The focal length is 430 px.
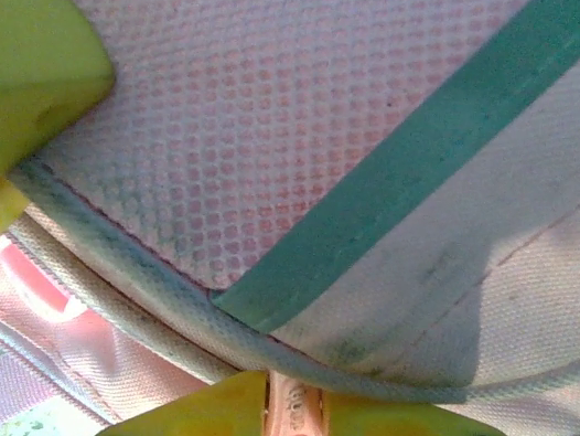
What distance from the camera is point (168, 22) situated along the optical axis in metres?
0.062

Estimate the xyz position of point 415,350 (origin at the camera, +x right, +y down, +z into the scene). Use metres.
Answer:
(0.021, 0.022, 0.072)

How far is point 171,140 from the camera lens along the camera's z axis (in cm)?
6.1

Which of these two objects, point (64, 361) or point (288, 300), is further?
point (64, 361)

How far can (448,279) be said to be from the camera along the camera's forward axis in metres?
0.067

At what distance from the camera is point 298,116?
61 millimetres

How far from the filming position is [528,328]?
0.075 metres

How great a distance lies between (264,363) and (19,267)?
0.064 meters

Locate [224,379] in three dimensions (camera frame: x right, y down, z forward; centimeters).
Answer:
(-1.2, 3.1, 8.1)

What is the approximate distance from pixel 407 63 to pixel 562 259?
4.2 centimetres

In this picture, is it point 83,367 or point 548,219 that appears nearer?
point 548,219

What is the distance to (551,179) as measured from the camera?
2.48 inches

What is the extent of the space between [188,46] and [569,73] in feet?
0.171

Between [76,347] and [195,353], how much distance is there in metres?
0.047

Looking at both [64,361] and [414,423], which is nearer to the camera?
[414,423]

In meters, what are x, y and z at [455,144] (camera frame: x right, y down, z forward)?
(0.023, -0.010, 0.059)

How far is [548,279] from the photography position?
0.235 feet

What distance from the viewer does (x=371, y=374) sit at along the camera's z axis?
0.072m

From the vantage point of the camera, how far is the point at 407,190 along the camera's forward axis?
0.061 metres

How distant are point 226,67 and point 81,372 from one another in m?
0.089

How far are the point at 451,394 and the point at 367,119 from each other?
5.1 centimetres
